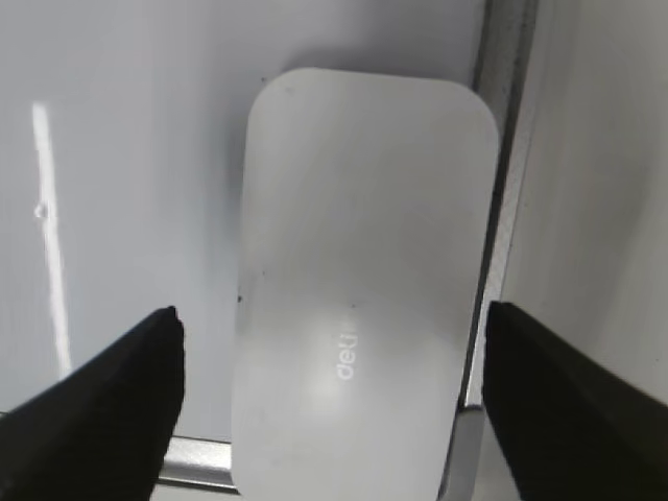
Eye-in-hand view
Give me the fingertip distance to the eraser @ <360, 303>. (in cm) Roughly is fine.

About 2 cm straight-line.

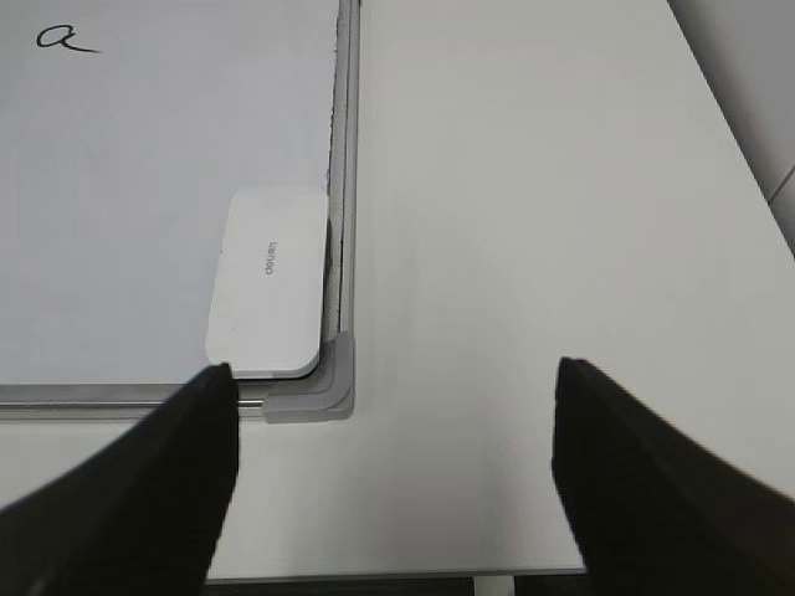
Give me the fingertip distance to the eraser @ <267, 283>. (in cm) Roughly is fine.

About 23 cm straight-line.

